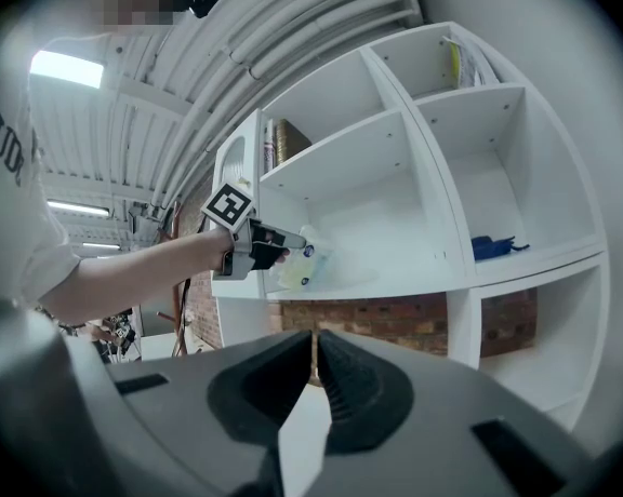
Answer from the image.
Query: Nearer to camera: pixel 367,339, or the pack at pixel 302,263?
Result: pixel 367,339
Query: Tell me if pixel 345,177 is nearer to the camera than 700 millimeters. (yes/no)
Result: yes
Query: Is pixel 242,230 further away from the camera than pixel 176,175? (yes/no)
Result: no
